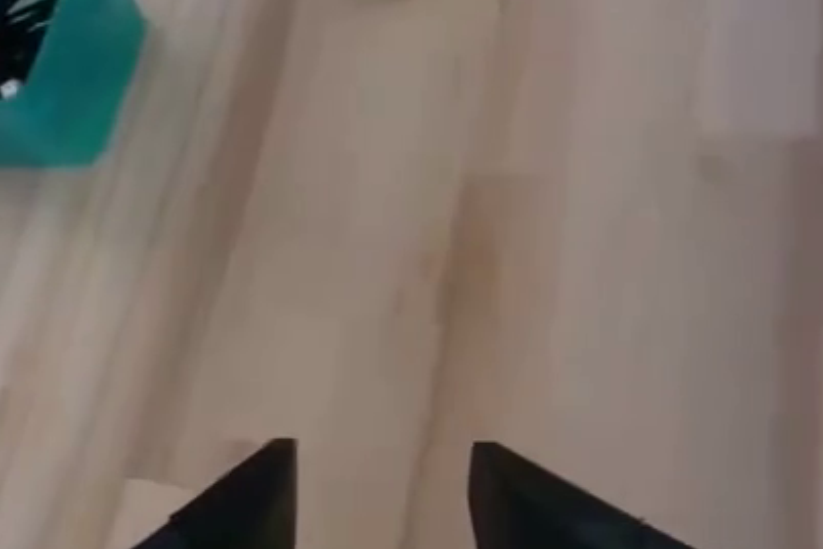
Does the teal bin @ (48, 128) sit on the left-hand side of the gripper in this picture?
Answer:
yep
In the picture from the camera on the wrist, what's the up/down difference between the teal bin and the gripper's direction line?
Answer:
up by 54 mm
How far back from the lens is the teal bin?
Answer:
~354 mm
